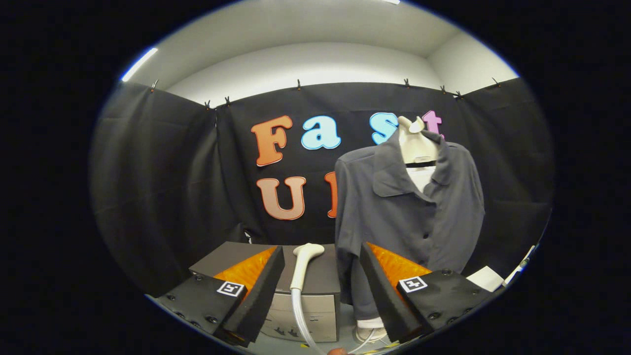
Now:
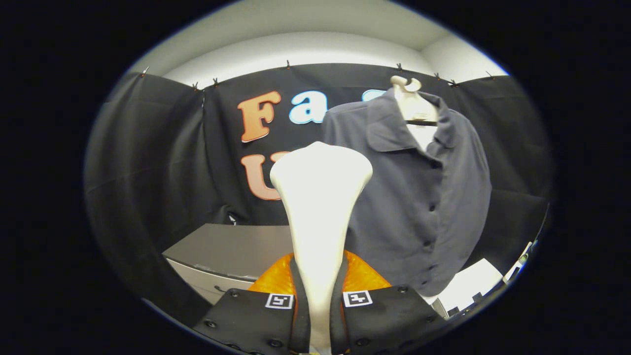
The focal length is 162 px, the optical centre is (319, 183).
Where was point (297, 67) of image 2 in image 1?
[307, 88]
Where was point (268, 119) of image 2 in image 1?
[281, 144]
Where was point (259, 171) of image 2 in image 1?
[273, 194]
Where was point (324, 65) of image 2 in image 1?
[332, 88]
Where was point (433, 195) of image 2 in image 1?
[427, 226]
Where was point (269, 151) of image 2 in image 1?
[283, 175]
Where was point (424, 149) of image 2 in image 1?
[421, 191]
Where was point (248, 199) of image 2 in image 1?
[263, 218]
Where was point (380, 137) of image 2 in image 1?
[384, 184]
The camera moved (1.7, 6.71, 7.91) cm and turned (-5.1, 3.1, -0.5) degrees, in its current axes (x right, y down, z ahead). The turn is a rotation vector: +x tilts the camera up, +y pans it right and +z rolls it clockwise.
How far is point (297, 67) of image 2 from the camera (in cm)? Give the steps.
Same point in image 1: (307, 88)
Lens distortion: too large to triangulate
Depth by eye: about 84.2 cm
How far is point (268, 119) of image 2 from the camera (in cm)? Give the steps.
Same point in image 1: (281, 144)
Lens distortion: too large to triangulate
Depth by eye: about 92.1 cm
